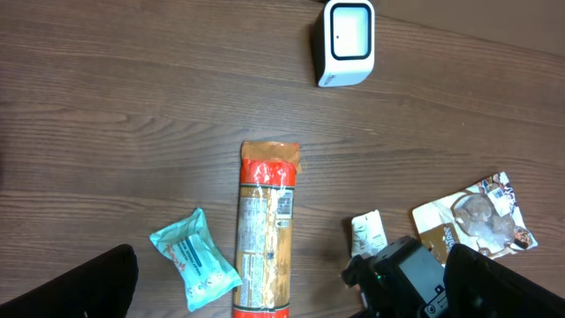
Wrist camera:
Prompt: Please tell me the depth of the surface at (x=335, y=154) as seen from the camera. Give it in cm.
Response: 51

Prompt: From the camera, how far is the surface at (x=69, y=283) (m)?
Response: 0.07

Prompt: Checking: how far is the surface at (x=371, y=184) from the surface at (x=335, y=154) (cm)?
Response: 9

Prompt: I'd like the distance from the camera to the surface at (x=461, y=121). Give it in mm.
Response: 587

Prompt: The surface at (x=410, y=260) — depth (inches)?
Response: 11

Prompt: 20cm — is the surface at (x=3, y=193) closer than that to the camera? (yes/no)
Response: no

